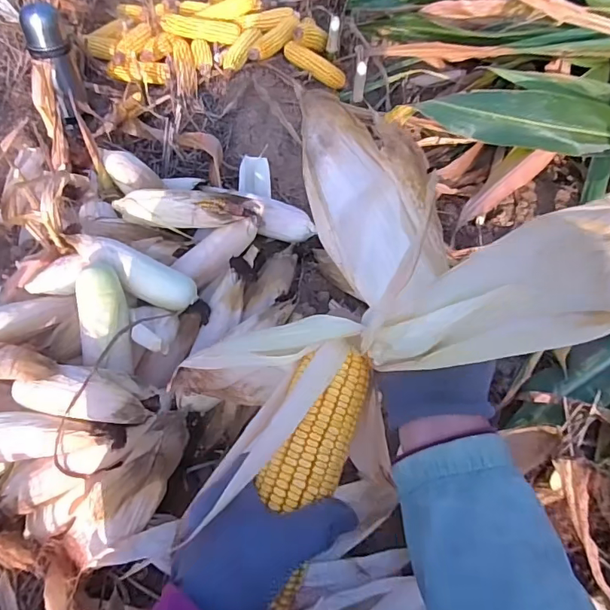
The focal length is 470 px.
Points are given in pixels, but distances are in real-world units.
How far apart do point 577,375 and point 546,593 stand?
0.65 meters

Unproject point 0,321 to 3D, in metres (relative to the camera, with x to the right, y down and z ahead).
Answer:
(-0.480, 0.025, 0.697)

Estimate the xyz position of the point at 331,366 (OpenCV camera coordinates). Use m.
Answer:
(0.017, 0.043, 0.345)

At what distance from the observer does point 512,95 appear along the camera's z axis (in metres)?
1.01

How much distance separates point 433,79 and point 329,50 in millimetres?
315

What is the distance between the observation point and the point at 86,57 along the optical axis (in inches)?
46.53

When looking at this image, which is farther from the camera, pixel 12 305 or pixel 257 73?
pixel 257 73

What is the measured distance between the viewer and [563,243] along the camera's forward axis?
240 mm

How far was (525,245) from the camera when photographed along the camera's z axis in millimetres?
255

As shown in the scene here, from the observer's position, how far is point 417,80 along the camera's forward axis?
3.874 ft

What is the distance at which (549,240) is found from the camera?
24.5 centimetres

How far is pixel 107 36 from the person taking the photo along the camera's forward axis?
4.222 feet

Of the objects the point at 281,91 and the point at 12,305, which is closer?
the point at 12,305

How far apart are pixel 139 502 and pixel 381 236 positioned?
50.3 centimetres

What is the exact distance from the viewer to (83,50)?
3.847ft

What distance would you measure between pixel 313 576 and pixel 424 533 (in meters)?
0.37

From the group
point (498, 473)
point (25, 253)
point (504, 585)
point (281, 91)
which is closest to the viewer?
point (504, 585)

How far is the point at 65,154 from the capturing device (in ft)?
3.25

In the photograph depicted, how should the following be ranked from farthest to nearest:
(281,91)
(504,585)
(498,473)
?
(281,91) > (498,473) > (504,585)

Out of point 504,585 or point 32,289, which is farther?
point 32,289

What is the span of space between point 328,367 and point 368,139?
0.517ft

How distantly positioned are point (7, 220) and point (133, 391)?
0.62 meters

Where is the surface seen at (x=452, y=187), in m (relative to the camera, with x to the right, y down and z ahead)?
(0.316, -0.258, 1.050)
